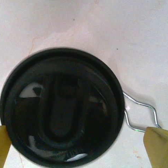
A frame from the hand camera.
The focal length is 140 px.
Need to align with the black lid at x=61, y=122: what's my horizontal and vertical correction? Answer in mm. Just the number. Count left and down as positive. (+12, -6)
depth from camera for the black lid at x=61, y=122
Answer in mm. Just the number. 94
